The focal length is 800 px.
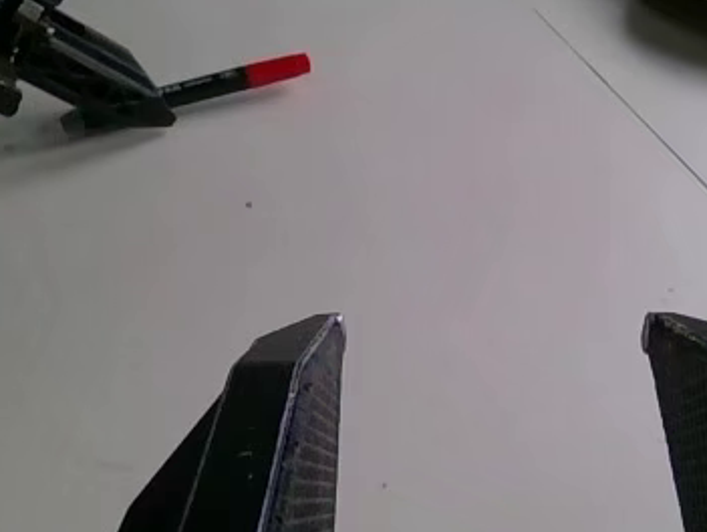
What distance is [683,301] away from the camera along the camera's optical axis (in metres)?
0.30

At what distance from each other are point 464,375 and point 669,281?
0.10m

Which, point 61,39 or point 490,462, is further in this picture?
point 61,39

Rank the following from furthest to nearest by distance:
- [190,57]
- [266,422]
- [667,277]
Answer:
[190,57]
[667,277]
[266,422]

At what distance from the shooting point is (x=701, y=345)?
0.08m

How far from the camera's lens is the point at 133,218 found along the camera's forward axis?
33.9cm

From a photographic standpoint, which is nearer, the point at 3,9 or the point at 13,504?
the point at 13,504

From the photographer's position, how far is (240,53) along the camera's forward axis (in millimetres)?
434

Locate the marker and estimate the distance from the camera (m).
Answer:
(234, 75), 0.391 m

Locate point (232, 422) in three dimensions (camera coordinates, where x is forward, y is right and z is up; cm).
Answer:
(7.2, -1.1, -1.4)

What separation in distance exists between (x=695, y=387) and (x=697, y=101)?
1.211ft

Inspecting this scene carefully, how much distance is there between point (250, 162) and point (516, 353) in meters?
0.16

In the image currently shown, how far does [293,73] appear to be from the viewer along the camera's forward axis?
1.320ft

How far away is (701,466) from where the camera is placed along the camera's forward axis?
83 mm

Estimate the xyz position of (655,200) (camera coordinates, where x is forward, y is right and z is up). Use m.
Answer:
(0.343, 0.132, 0.029)

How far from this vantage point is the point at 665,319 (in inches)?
3.75

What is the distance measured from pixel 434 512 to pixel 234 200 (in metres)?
0.17

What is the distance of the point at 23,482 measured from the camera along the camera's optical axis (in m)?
0.24
